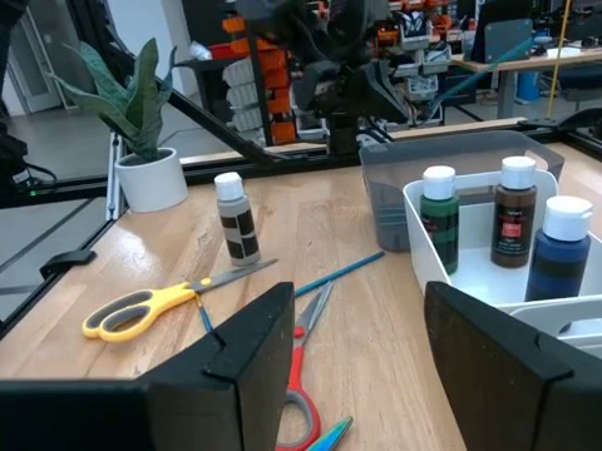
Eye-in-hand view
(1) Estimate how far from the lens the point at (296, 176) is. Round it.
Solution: 27 inches
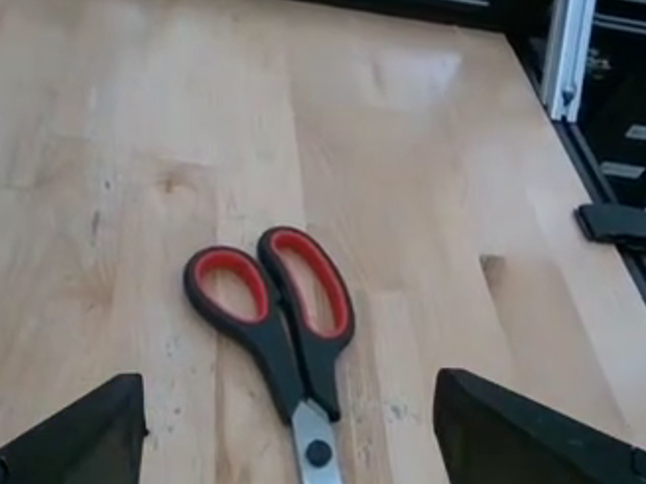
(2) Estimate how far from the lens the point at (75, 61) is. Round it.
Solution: 15 inches
